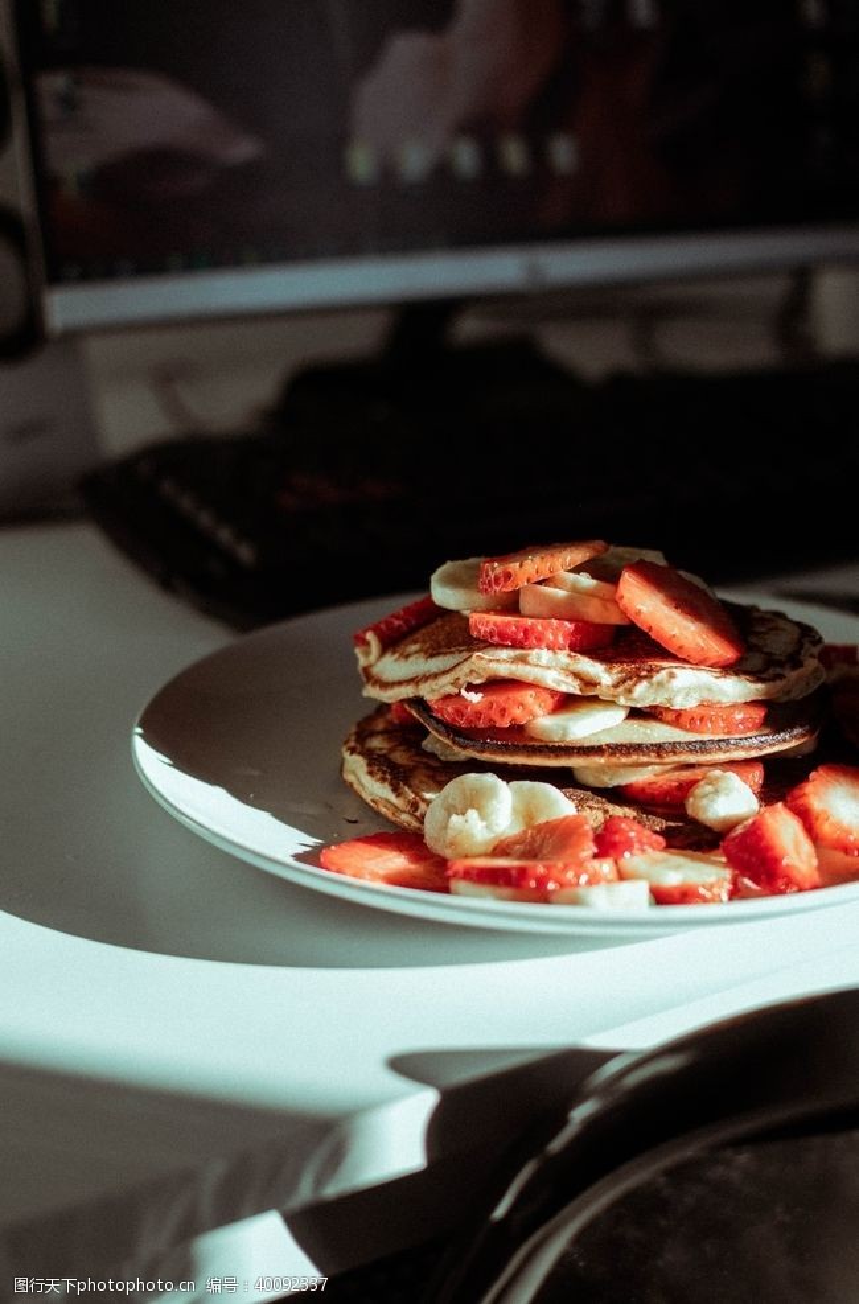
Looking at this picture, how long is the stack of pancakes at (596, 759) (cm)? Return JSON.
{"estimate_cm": 13}
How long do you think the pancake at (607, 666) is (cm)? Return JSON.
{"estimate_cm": 13}
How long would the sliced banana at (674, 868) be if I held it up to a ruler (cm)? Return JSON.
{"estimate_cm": 3}
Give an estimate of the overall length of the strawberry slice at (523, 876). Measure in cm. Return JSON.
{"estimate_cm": 4}
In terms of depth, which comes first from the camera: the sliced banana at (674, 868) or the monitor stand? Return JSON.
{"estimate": "sliced banana"}
